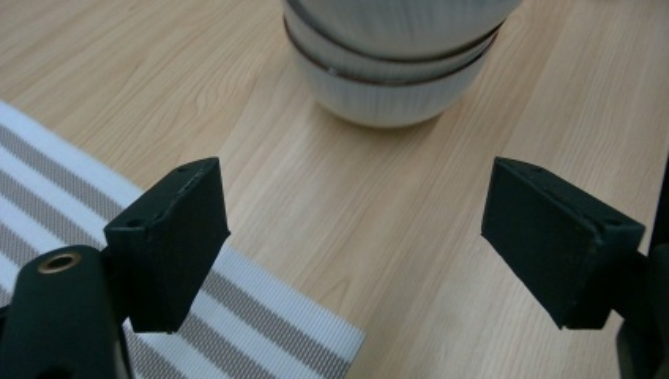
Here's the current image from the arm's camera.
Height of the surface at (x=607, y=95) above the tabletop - 0.000 metres
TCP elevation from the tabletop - 0.086 metres
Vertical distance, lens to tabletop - 0.177 metres
